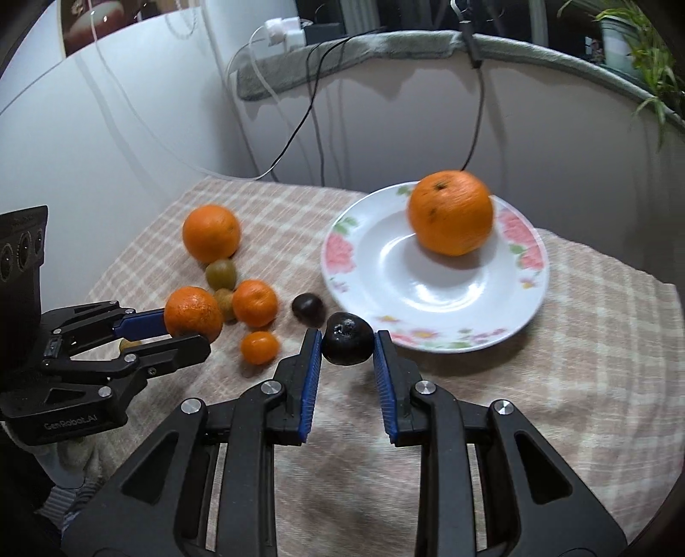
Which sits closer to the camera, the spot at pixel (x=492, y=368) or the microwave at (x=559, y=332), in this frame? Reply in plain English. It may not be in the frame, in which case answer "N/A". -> N/A
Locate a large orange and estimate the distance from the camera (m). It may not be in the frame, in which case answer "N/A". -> (x=450, y=212), 0.174 metres
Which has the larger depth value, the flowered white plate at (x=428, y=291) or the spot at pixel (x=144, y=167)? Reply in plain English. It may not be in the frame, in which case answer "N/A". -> The spot at pixel (x=144, y=167), it's more distant.
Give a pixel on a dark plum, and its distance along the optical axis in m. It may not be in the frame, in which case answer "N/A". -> (x=348, y=331), 0.113 metres
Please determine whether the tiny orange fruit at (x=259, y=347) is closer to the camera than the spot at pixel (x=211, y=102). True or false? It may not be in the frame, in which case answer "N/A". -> True
